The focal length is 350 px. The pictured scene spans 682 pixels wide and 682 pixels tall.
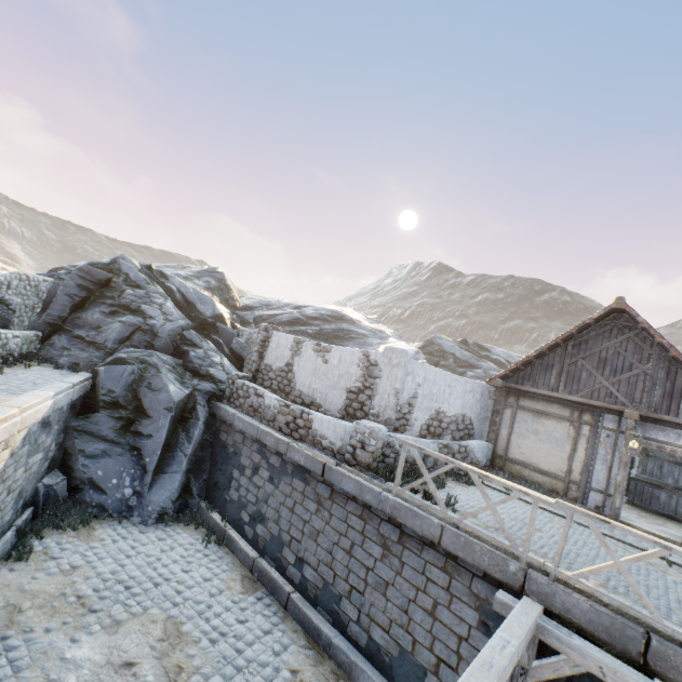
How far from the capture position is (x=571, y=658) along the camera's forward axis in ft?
14.3

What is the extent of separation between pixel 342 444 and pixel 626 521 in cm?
795

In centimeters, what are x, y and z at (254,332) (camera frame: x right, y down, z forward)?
(-373, -34, 1484)

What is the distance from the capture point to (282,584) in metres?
8.12

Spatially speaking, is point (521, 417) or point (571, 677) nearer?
point (571, 677)

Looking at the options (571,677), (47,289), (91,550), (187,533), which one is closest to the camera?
(571,677)

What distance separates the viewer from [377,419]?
30.6 feet

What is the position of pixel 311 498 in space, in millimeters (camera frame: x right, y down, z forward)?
(-741, 3987, 8698)

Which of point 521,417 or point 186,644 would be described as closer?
point 186,644

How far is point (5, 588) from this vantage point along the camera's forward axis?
6.66m

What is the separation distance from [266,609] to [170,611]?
201 centimetres

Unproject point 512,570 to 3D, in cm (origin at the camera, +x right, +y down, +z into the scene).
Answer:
(276, 370, 558)

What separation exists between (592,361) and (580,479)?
136 inches

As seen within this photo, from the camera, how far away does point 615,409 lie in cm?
968

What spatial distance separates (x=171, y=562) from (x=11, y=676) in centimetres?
341

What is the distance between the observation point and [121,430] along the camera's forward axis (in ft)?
35.1

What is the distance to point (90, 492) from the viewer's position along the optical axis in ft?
31.7

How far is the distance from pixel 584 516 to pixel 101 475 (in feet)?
38.0

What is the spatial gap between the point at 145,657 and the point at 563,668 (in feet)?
21.5

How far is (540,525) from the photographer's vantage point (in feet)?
25.3

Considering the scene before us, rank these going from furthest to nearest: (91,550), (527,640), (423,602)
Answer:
(91,550)
(423,602)
(527,640)

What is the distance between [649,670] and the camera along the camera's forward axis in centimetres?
447

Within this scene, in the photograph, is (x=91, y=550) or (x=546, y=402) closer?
(x=91, y=550)
